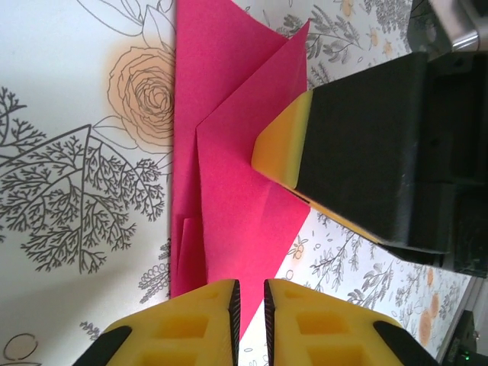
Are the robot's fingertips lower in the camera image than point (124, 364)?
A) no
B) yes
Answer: A) no
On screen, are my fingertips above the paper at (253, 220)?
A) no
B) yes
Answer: A) no
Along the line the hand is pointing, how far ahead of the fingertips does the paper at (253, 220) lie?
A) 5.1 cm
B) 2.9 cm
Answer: A) 5.1 cm
